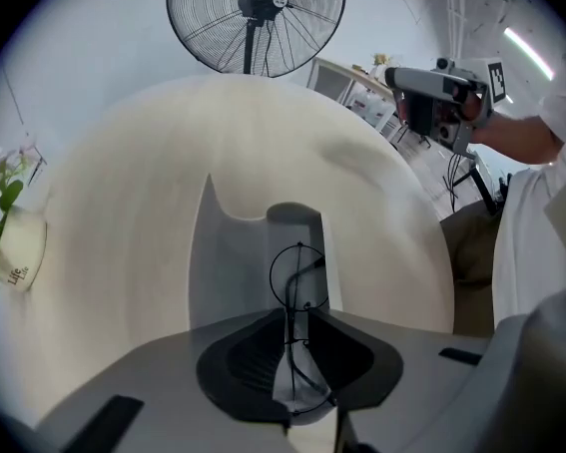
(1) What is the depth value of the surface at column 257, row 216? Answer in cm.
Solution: Roughly 14.9 centimetres.
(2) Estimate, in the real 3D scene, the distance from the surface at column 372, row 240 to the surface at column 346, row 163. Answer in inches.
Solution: Looks like 5.2 inches.
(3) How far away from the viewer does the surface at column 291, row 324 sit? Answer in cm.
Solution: Its depth is about 11.7 centimetres.
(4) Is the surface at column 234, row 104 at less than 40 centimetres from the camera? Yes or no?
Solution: yes
